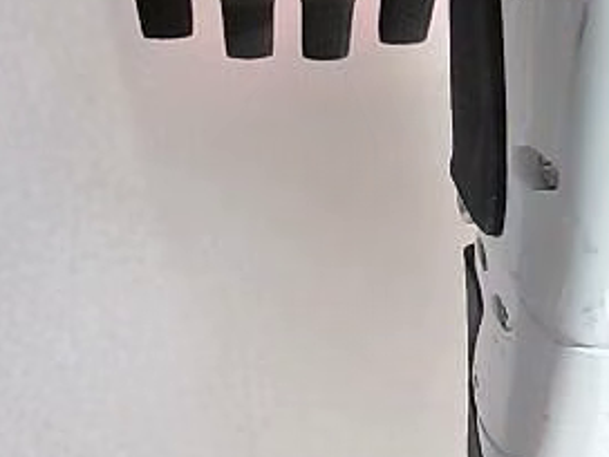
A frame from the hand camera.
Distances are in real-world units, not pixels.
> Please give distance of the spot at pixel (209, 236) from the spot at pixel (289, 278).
About 0.174m
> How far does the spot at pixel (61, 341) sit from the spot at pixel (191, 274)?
About 0.193m
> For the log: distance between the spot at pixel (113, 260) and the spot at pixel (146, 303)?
About 0.066m
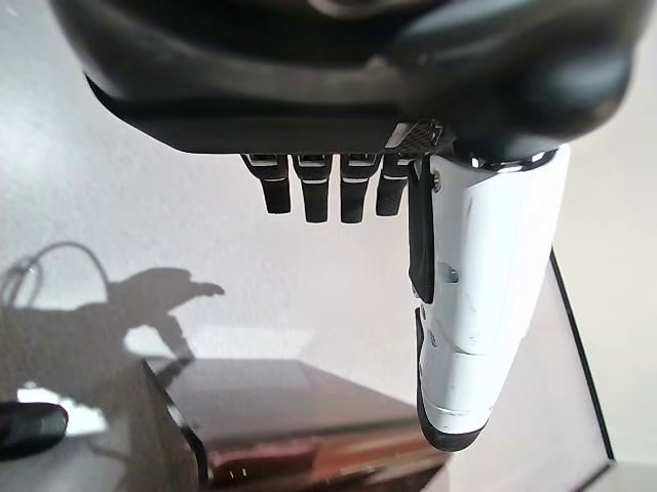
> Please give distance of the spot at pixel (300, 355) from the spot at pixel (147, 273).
About 0.320m
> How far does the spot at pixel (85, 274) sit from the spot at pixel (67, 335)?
About 0.088m
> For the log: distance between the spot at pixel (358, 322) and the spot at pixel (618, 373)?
About 1.200m
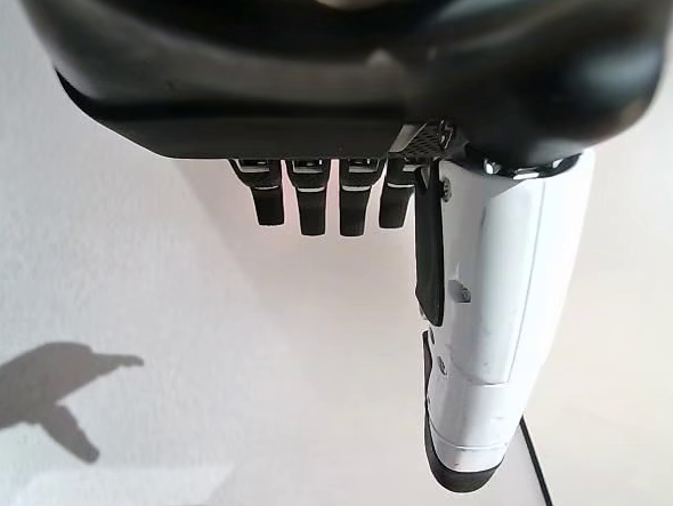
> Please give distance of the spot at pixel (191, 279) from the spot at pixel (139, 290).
About 0.105m
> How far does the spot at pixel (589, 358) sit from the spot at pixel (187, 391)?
About 1.464m
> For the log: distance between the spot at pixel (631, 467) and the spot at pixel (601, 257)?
About 0.786m
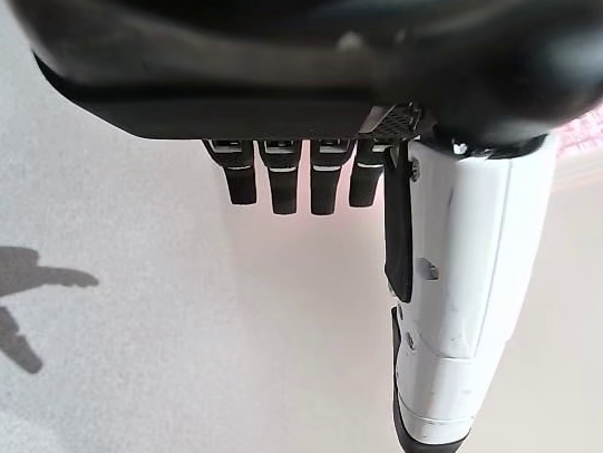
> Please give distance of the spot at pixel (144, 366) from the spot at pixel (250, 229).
About 0.388m
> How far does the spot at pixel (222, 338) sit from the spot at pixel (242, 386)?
About 0.115m
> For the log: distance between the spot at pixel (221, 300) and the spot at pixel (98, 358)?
About 0.262m
